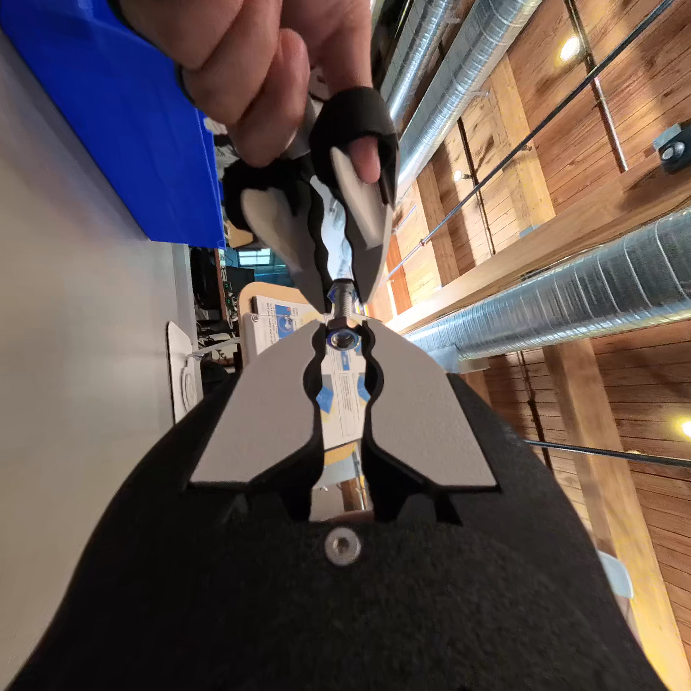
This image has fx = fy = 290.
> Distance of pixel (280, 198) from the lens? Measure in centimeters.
Roughly 16.3 cm.
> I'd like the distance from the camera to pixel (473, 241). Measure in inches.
It's about 134.7 in away.
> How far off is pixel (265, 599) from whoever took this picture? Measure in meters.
It's roughly 0.043 m from the lens.
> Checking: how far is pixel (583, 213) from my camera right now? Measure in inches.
Around 71.4 in.
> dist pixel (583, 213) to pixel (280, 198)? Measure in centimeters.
Looks like 236.6 cm.
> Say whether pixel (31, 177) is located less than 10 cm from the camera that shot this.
No.
